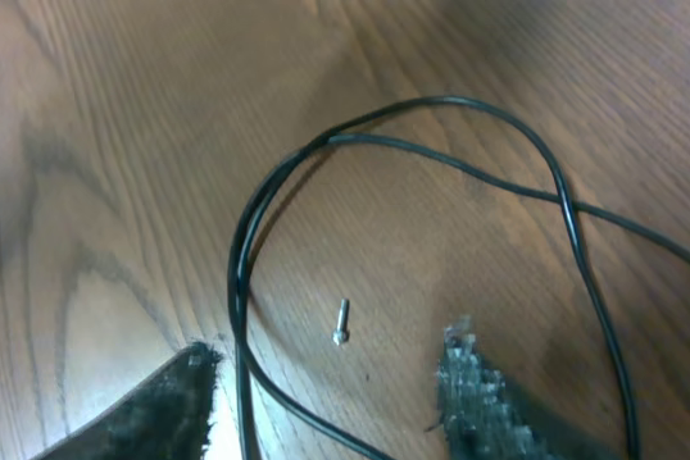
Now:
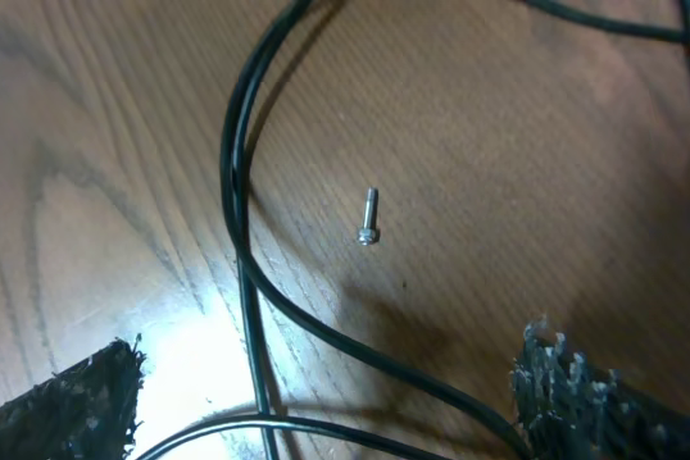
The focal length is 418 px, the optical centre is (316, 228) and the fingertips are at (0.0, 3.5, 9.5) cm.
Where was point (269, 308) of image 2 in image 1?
[259, 392]
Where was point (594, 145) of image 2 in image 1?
[509, 275]
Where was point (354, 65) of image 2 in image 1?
[335, 202]
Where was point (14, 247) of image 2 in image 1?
[46, 330]
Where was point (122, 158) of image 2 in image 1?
[147, 261]
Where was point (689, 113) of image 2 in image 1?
[571, 254]
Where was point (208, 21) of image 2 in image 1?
[225, 160]
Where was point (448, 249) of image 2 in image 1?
[401, 350]
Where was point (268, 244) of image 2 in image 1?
[261, 339]
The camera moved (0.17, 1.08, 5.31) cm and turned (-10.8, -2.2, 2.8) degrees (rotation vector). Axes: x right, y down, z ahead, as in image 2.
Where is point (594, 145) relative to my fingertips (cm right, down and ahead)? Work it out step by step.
Match in image 1: (509, 275)
Lens distortion: small
Corrected for the turn = (509, 275) rotated by (10.8, 2.2, -2.8) degrees = (529, 186)
Parallax in x = 529 - 594 = -65 px
Pixels from centre = 529 - 316 = 213 px
Depth = (focal length · move right - pixels from centre · move ahead) / parallax = (418 · 0.17 - 213 · 5.31) / (-65) = (71.06 - 1131.03) / (-65) = -1059.97 / (-65) = 16.3 cm
Right of the camera ≈ 11.0 cm
Down from the camera ≈ -3.3 cm
From the fingertips = (right, down, depth) - fingertips = (11.0, -3.3, 16.3) - (0.0, 3.5, 9.5) = (11.0, -6.8, 6.8) cm
Between the fingers? no
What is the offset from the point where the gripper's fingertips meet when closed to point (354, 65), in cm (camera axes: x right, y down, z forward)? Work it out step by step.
Match in image 1: (335, 202)
Lens distortion: small
Corrected for the turn = (335, 202) rotated by (10.8, 2.2, -2.8) degrees = (349, 120)
Parallax in y = 120 - 65 = 55 px
Pixels from centre = 120 - 228 = -108 px
Depth = (focal length · move down - pixels from centre · move ahead) / parallax = (418 · 1.08 - (-108) · 5.31) / 55 = (451.44 - (-573.48)) / 55 = 1024.92 / 55 = 18.6 cm
Right of the camera = (x - centre x) · depth / focal length = (354 - 316) · 18.6 / 418 = 1.7 cm
Down from the camera = (y - centre y) · depth / focal length = (65 - 228) · 18.6 / 418 = -7.3 cm
From the fingertips = (right, down, depth) - fingertips = (1.7, -7.3, 18.6) - (0.0, 3.5, 9.5) = (1.7, -10.8, 9.1) cm
Between the fingers? no
